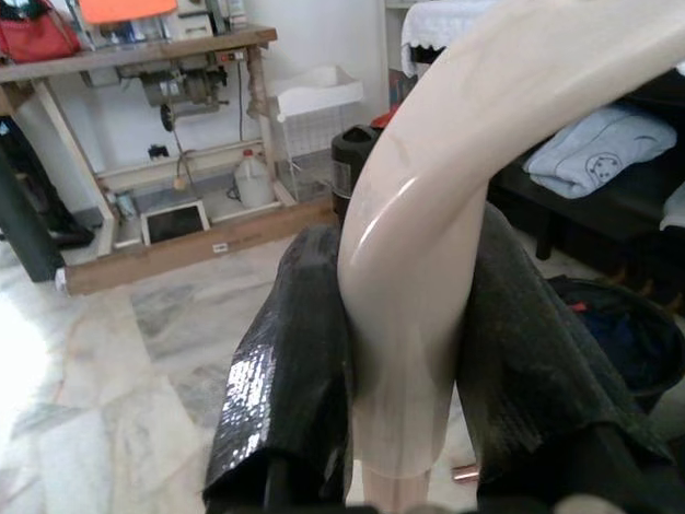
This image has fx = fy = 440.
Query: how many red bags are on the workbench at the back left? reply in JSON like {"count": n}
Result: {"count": 1}
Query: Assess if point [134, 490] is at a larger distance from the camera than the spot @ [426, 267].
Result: Yes
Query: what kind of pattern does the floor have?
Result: marble-like veining in grey and white
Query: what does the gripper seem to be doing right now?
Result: It seems to be gripping a curved, glossy beige handle between its two black-covered fingers.
